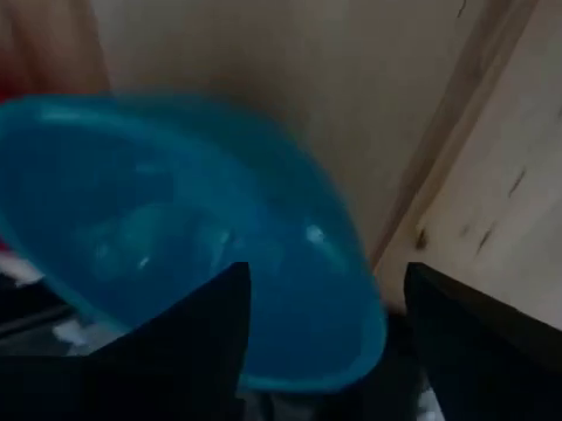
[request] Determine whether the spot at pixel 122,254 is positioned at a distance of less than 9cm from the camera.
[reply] no
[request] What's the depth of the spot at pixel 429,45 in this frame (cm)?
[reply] about 11.1cm
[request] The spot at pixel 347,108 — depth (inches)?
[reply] about 5.3in
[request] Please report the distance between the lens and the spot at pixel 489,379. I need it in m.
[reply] about 0.065m
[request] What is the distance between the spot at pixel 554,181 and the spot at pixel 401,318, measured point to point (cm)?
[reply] about 10.8cm
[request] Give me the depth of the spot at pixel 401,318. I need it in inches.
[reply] about 8.0in
